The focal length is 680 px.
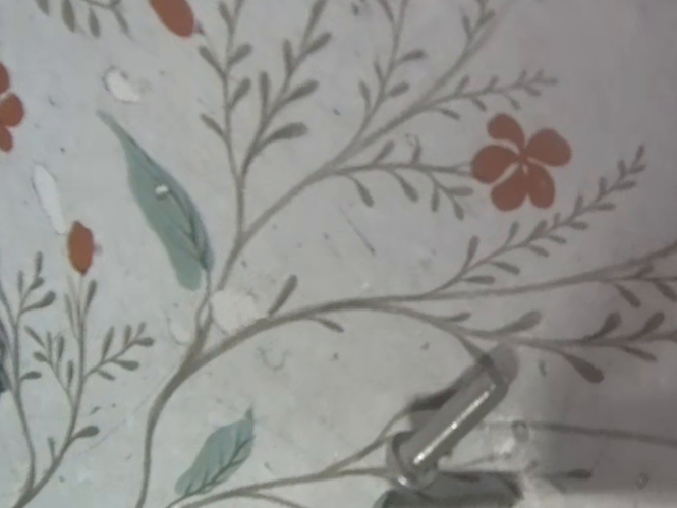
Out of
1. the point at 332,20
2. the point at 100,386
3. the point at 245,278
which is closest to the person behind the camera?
the point at 332,20

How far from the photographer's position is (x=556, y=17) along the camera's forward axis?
89 mm

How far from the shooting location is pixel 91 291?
6.17 inches

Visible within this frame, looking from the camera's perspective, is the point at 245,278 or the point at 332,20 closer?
the point at 332,20

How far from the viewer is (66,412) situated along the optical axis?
17.1 cm

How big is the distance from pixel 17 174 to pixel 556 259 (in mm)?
108

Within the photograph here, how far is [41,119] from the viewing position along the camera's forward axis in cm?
15.1

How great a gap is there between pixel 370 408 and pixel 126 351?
5.4 centimetres

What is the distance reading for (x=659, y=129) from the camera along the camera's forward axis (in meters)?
0.08

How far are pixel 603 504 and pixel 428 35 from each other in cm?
7.4

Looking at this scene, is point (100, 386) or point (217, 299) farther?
point (100, 386)

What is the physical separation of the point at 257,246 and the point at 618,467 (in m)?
0.07

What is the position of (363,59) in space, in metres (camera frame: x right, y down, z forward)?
(0.005, -0.028, 0.109)

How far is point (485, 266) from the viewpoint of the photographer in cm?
10.5

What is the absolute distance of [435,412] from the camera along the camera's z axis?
0.11 metres

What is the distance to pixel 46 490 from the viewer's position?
183 mm

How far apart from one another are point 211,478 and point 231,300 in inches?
1.49

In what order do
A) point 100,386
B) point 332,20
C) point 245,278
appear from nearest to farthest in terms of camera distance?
point 332,20
point 245,278
point 100,386

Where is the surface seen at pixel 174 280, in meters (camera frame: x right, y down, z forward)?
(-0.027, 0.004, 0.143)

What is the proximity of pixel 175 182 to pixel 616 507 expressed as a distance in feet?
0.30

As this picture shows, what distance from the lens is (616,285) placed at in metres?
0.09

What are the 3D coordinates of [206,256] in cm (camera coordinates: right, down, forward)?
(-2.1, 0.0, 13.7)
